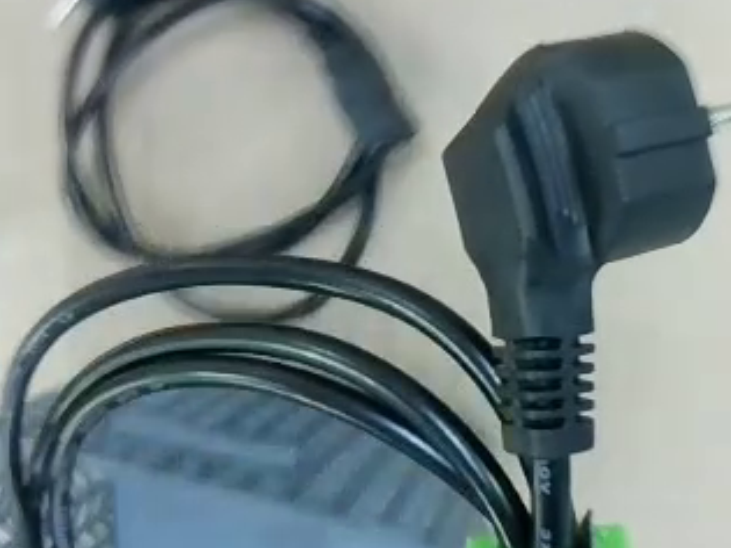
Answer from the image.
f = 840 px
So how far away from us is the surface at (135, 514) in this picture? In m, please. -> 0.434 m
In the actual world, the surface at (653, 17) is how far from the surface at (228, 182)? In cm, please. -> 19.6 cm
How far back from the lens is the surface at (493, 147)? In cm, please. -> 12.3 cm
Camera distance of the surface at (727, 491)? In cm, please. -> 33.3 cm
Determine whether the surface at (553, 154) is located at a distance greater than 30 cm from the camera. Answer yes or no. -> no
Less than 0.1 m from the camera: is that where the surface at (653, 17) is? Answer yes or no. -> no
